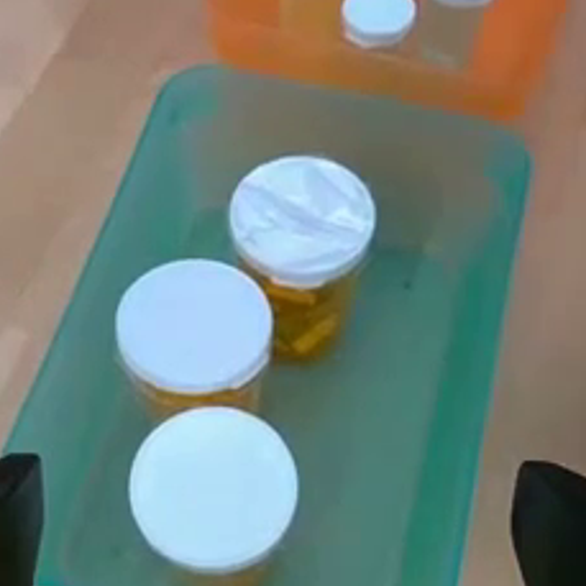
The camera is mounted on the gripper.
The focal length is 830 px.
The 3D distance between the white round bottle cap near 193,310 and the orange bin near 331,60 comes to 12cm.
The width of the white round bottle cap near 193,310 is 4cm.
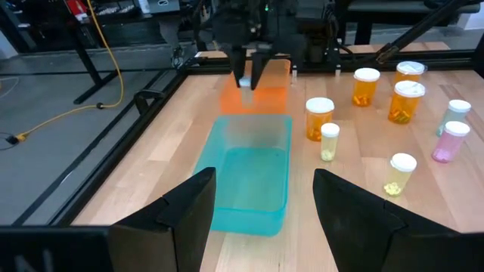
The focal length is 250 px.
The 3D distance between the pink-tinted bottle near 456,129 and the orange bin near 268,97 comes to 29cm.
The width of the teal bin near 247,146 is 14cm.
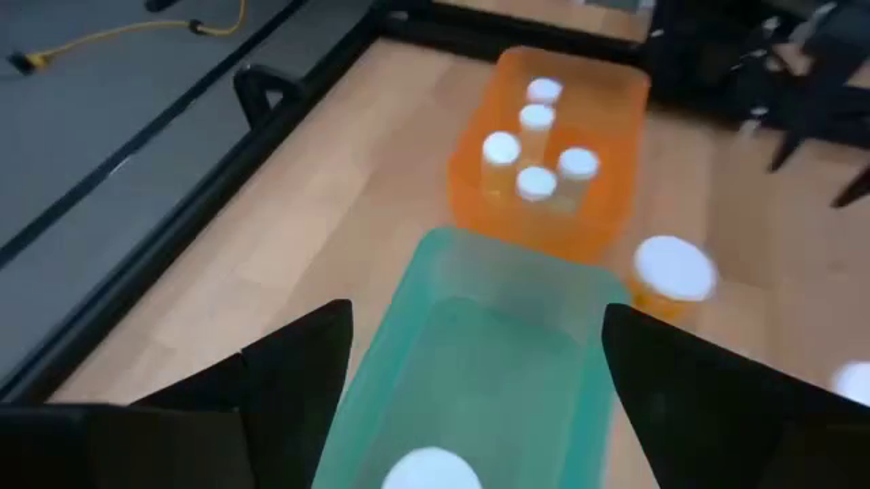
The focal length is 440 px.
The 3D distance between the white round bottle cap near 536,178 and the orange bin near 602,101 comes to 14cm.
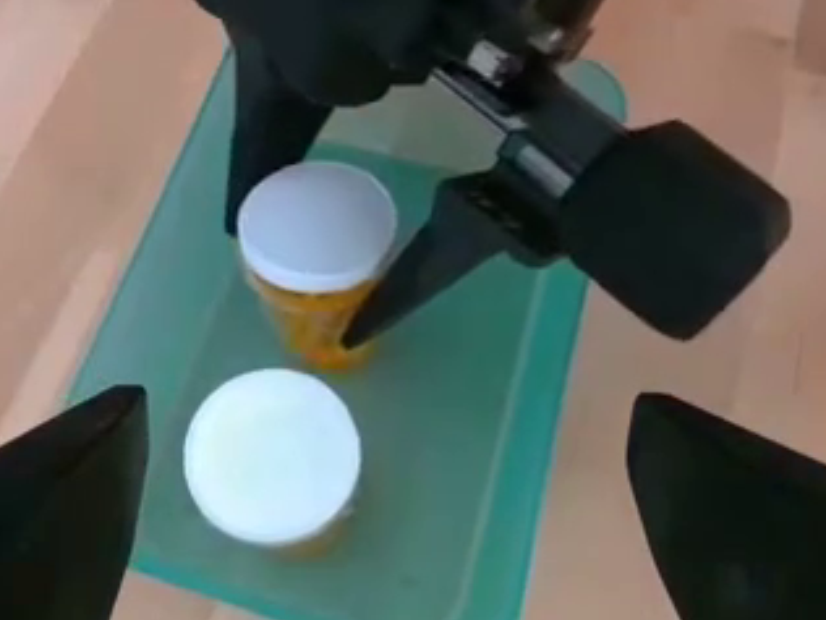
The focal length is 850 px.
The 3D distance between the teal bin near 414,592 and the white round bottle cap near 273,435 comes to 8cm.
